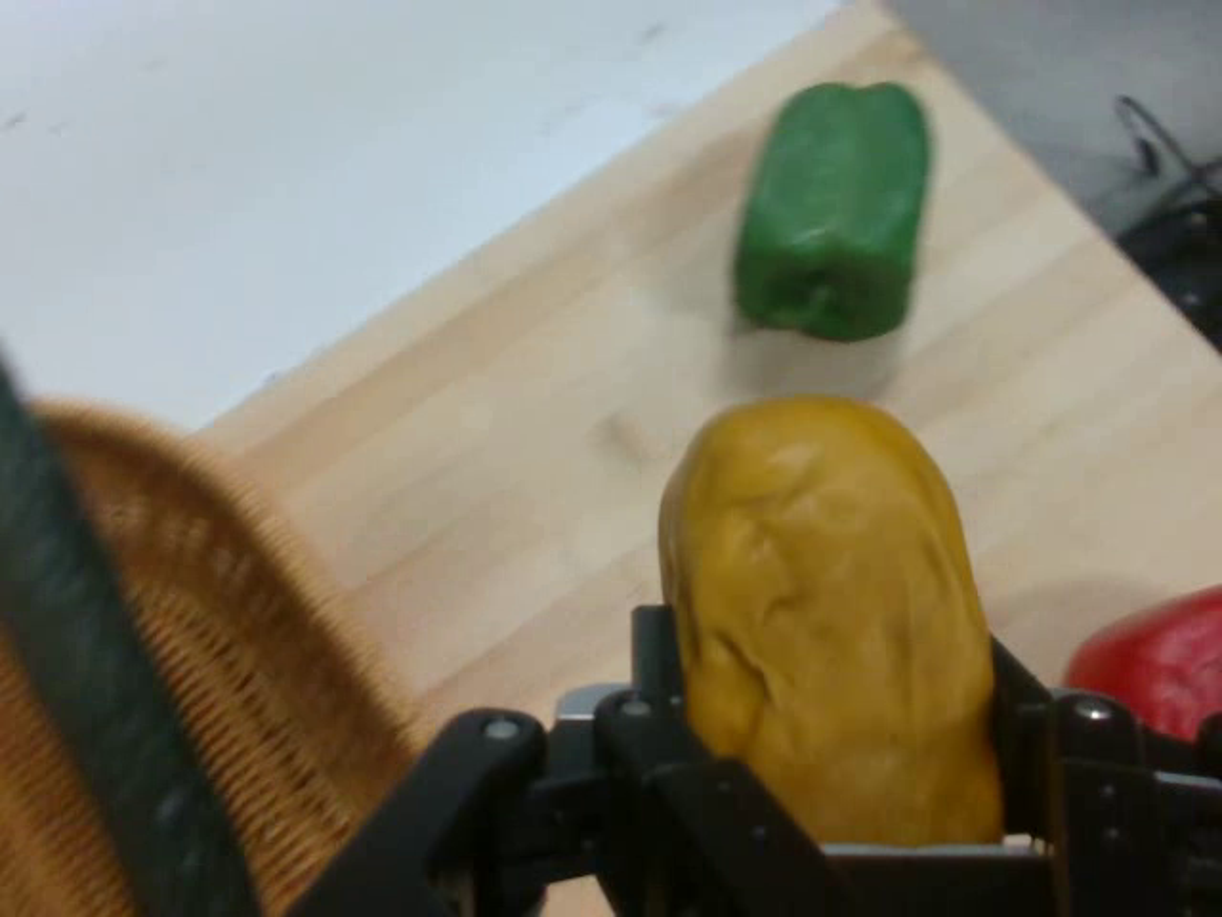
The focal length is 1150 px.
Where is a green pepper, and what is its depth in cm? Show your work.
Position in the image: (835, 207)
Opposite edges: (811, 337), (854, 87)
Apparent size = sqrt((854 - 811)**2 + (337 - 87)**2) = 254 px
True size ~ 8.7 cm
Depth = focal length * true size / apparent size = 1150 * 8.7 / 254 = 39.4 cm
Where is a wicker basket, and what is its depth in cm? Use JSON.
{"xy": [210, 631], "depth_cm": 41.3}
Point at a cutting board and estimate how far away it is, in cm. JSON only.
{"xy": [516, 440], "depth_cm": 44.4}
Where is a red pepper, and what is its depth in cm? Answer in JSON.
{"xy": [1156, 660], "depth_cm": 33.3}
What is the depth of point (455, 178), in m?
0.49
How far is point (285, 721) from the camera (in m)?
0.41
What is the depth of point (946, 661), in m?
0.15
